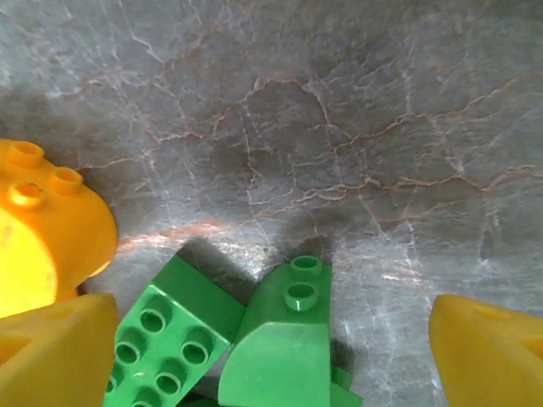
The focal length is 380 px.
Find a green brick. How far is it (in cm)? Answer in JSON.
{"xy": [184, 321], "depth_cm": 11.7}
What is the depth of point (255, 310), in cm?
10.8
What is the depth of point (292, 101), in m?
0.113
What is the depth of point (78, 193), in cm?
12.6
